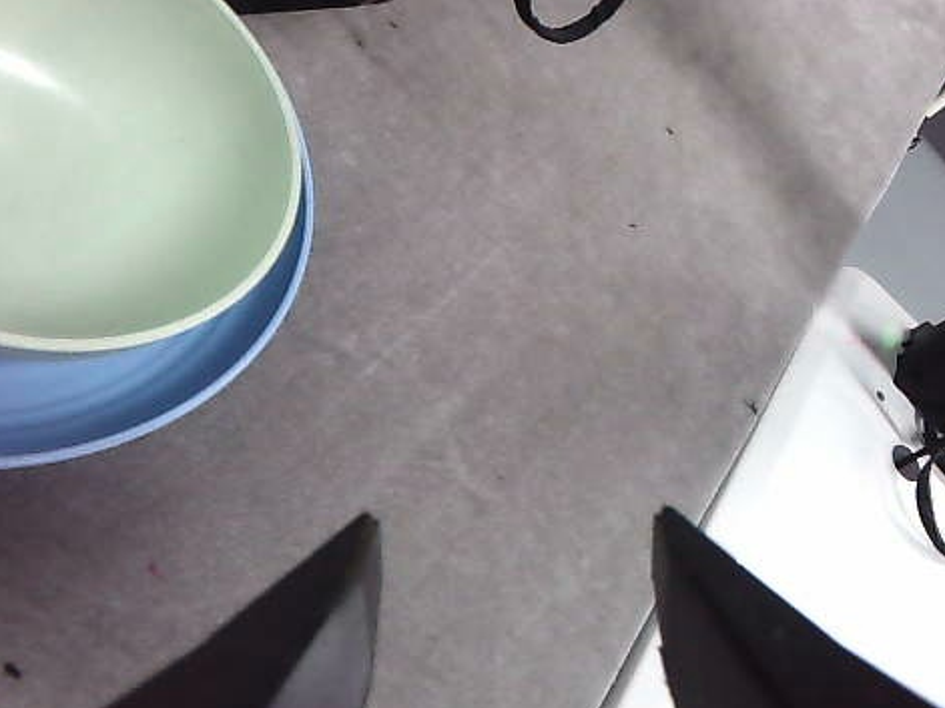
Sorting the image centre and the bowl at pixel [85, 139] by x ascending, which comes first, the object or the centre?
the object
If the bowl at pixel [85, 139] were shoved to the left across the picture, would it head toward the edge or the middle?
the edge
